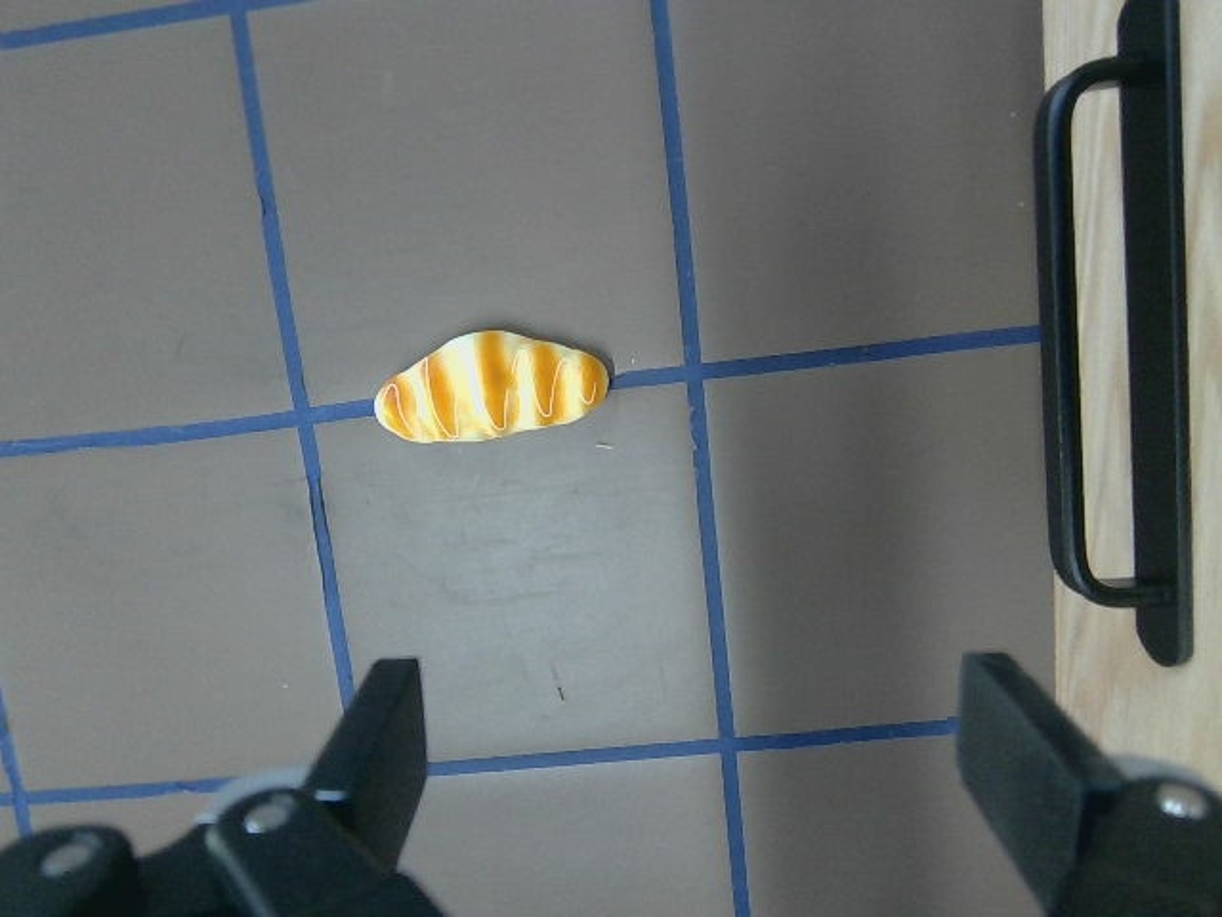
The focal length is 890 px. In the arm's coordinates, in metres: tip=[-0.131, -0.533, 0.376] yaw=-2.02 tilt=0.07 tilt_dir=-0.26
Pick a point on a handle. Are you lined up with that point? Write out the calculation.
Handle: pixel (1156, 325)
Going straight down, the gripper lands at: (669, 435)
Error right in the picture ≈ 0.170 m
Error up in the picture ≈ 0.060 m
Picture right, in the arm's axes = (cos(yaw), sin(yaw)) = (cos(-2.02), sin(-2.02)) = (-0.434, -0.901)
Picture up, in the arm's axes = (-sin(yaw), cos(yaw)) = (0.901, -0.434)
Move = error right * picture right + error up * picture up = 0.170 * (-0.434, -0.901) + 0.060 * (0.901, -0.434) = (-0.020, -0.179) m
Goal = tip + move = (-0.131, -0.533) + (-0.020, -0.179) = (-0.151, -0.712) m
Length of the move = sqrt((-0.020)^2 + (-0.179)^2) = 0.180 m
Lined up (within 0.02 m)? 0.180 >= 0.02, so no
